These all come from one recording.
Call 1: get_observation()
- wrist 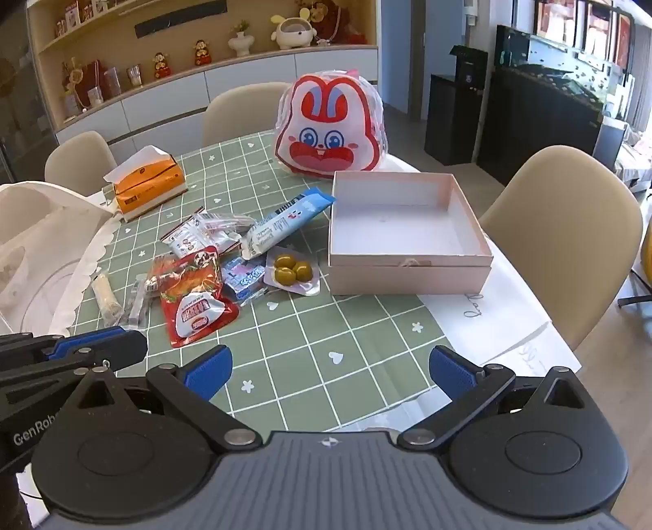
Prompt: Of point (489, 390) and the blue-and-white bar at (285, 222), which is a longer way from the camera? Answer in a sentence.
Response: The blue-and-white bar at (285, 222) is the more distant one.

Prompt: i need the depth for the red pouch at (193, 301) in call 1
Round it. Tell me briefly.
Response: 35 cm from the camera.

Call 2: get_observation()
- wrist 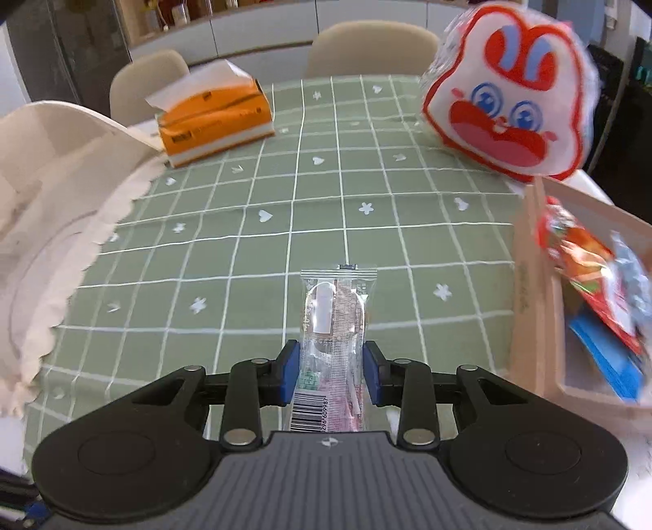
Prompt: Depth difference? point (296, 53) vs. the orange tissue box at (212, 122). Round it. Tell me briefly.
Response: Around 61 cm, I think.

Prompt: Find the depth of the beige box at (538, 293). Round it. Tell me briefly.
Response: Looks like 17 cm.

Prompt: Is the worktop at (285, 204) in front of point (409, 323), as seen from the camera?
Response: Nope.

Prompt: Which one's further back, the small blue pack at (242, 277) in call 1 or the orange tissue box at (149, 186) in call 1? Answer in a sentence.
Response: The orange tissue box is further.

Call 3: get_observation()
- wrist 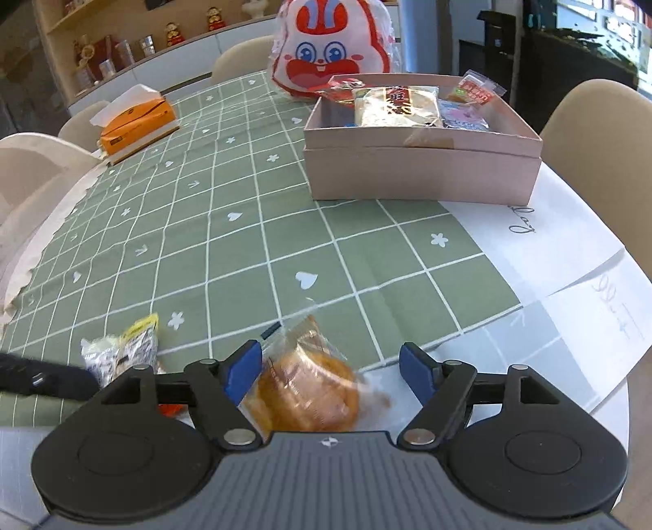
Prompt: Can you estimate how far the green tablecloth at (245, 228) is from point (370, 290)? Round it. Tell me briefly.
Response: roughly 12 cm

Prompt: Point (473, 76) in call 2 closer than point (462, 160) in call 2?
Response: Yep.

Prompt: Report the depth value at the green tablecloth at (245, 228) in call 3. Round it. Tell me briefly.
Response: About 25 cm from the camera.

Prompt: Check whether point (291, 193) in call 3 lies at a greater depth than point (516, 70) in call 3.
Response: Nope.

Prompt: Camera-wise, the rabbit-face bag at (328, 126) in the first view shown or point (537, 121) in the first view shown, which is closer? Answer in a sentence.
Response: The rabbit-face bag at (328, 126) in the first view shown sits closer.

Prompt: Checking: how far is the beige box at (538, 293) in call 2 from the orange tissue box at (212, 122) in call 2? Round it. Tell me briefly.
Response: Close to 41 cm.

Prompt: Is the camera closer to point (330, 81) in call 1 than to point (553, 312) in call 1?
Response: Yep.

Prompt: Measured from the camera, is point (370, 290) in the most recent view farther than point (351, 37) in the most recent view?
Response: Nope.

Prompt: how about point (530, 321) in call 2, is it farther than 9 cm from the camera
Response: Yep.

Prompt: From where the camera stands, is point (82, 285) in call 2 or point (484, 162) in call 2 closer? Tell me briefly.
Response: Closer: point (82, 285) in call 2

